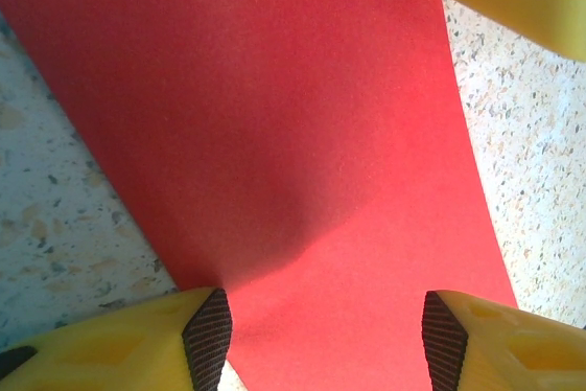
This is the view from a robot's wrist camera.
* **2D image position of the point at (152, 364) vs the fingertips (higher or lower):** Lower.
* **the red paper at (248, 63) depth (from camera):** 3.3 inches.
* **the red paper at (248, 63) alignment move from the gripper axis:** 0.6 inches left / 2.1 inches up.
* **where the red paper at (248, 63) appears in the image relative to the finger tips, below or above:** Above.
